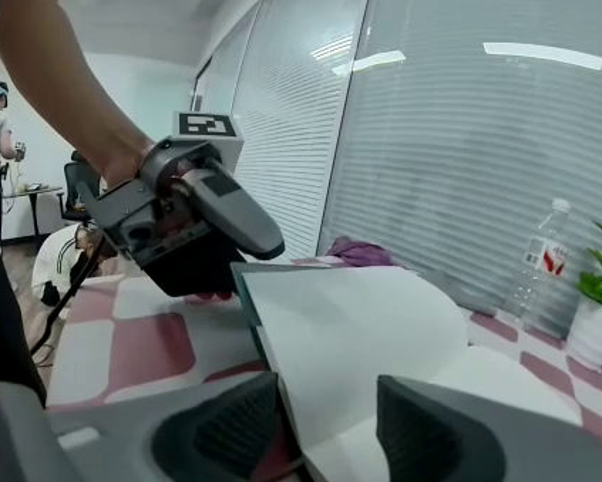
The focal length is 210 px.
deeper object, the surface at column 252, row 349 vs the surface at column 318, row 128:
surface at column 318, row 128
the surface at column 158, row 216 z distance from camera (centimetres):
17.8
camera depth of the surface at column 291, row 100 (centimetres):
90.3
the surface at column 272, row 161 distance from viewpoint (centimetres):
101.1
the surface at column 128, row 275 farther than the surface at column 152, row 189 by (centimetres):
9.7
measured distance the surface at column 158, row 216 to the surface at column 152, row 189 (centimetres):
3.1
